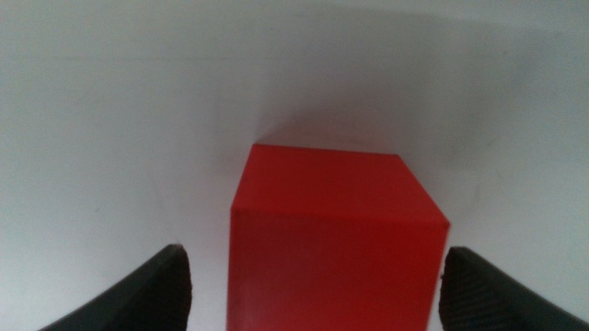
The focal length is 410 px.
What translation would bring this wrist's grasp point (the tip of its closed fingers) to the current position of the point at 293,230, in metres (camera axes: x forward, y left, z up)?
(-0.023, 0.006, 0.018)

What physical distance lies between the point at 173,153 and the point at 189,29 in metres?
0.041

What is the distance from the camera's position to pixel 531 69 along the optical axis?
5.33 inches

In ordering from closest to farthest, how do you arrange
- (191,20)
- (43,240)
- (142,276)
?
(142,276), (191,20), (43,240)

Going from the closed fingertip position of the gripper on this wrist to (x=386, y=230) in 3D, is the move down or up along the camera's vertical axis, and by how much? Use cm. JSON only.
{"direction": "up", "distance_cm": 1.8}

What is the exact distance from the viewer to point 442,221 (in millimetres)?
99

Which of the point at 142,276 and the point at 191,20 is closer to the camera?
the point at 142,276

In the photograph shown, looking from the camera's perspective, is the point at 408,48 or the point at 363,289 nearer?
the point at 363,289

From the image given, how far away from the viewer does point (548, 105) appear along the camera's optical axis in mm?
139

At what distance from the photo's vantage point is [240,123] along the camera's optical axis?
139 mm

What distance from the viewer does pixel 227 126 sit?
139 mm

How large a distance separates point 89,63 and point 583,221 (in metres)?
0.179

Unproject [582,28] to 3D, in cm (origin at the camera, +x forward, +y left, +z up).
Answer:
(13.2, -9.4, 4.4)

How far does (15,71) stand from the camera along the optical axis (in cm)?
13.4

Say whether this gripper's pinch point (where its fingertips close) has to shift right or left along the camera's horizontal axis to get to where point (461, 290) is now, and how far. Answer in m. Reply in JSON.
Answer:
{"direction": "right", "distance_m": 0.036}

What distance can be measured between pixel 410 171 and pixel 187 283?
82 millimetres

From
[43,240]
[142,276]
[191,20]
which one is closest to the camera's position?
[142,276]

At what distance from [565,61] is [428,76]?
0.146 feet

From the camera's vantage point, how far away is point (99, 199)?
147 millimetres

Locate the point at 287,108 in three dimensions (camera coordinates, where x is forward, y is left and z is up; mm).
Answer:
(138, 0, 19)

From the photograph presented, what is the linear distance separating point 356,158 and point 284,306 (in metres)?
0.055

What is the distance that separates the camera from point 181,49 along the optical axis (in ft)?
0.436

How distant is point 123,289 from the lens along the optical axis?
90 millimetres

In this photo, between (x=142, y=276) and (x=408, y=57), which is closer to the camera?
(x=142, y=276)

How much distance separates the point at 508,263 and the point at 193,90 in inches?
5.08

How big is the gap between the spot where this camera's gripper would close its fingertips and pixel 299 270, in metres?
0.021

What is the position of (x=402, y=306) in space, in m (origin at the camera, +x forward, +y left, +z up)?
(0.103, -0.028, -0.034)
